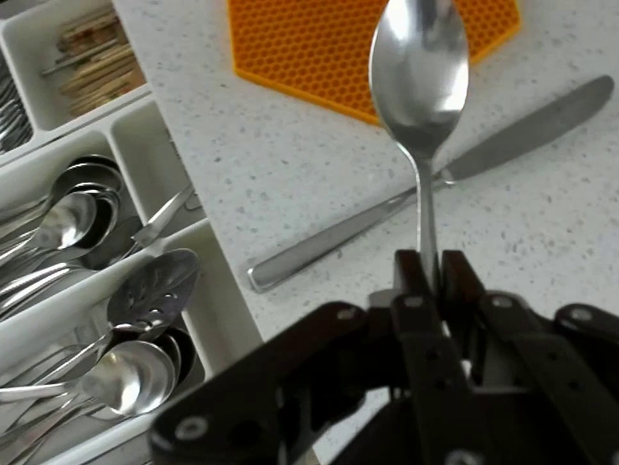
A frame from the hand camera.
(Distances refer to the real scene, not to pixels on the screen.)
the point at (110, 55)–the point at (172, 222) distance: 18.5cm
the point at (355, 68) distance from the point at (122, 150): 23.9cm
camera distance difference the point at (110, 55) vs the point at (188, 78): 17.5cm
